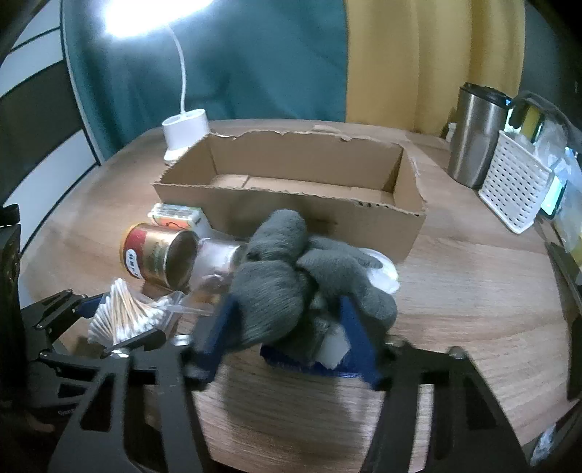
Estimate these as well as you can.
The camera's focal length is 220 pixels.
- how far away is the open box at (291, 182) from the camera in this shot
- Approx. 28.9 cm
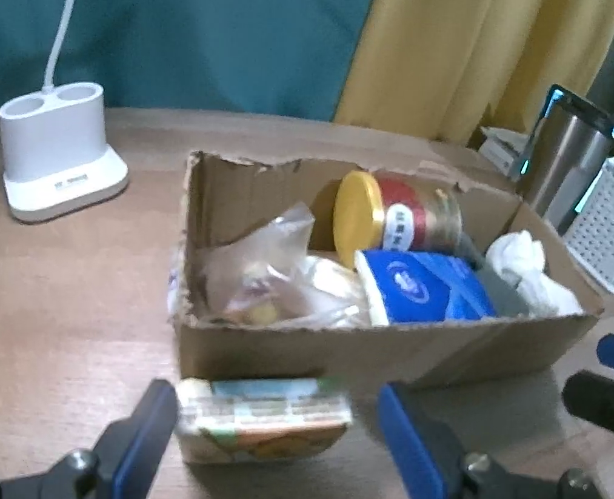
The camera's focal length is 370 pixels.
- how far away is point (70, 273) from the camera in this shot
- Approx. 19.6 cm
